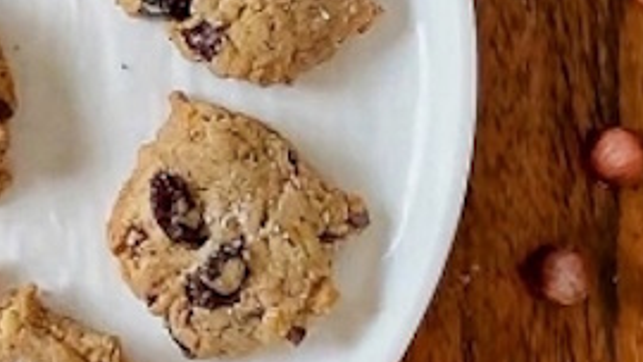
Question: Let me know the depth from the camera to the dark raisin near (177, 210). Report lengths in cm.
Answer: about 75.6 centimetres

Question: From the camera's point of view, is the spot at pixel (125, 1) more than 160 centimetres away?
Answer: no

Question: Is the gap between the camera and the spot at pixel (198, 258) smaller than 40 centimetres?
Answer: no

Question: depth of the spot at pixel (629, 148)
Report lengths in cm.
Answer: about 78.0 centimetres

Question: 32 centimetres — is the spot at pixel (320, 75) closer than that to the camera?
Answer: no

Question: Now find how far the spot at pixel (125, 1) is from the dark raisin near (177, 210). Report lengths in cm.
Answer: about 4.8 centimetres

